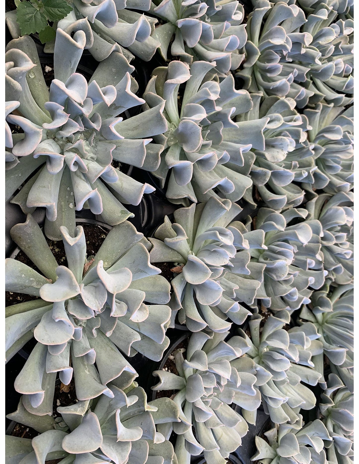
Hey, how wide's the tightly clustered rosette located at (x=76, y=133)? 19.0 centimeters.
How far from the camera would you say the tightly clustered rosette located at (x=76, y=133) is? 53.1 centimeters.
